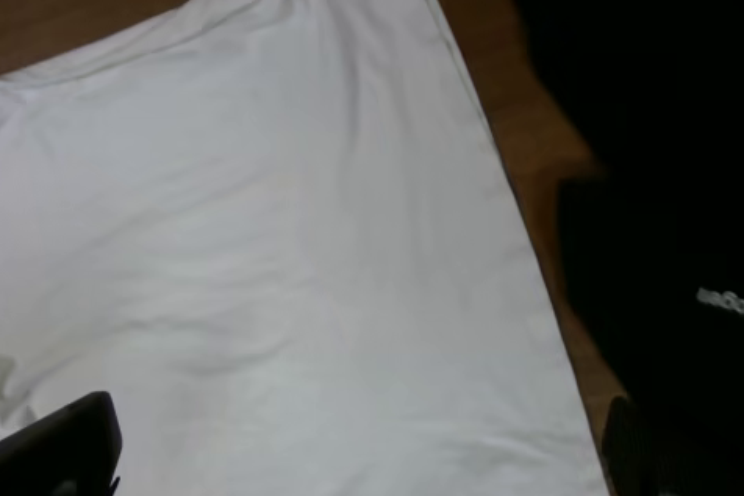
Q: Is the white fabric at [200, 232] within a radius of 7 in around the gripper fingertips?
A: No
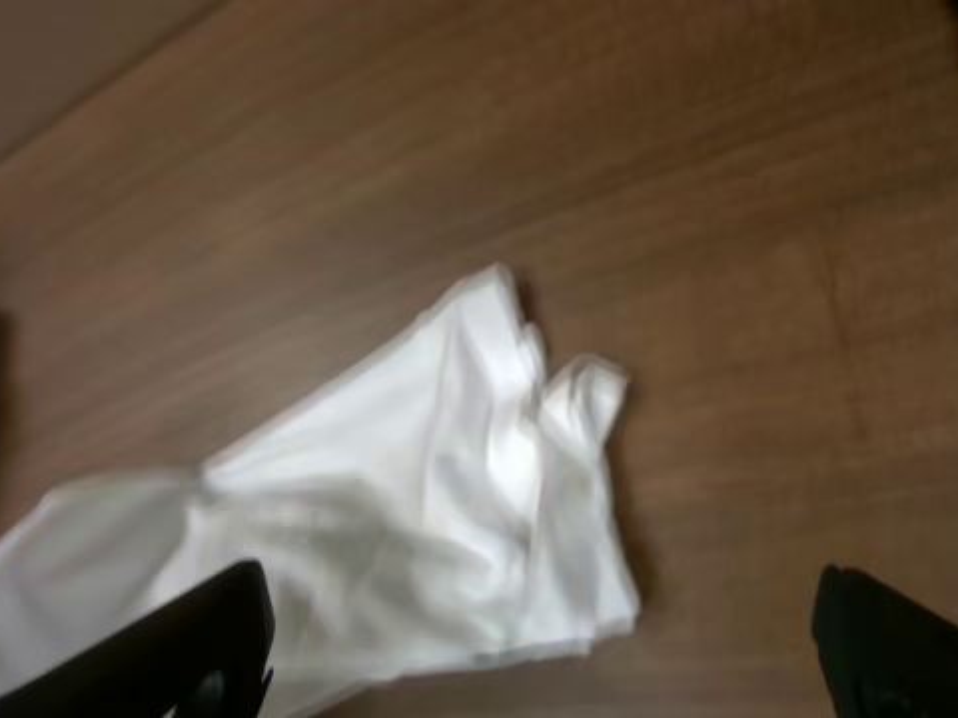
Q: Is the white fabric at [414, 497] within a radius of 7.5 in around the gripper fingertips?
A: No
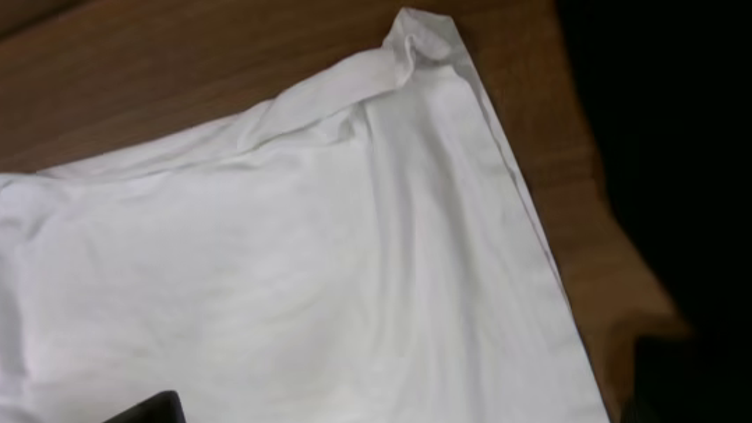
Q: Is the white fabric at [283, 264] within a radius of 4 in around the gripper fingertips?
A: No
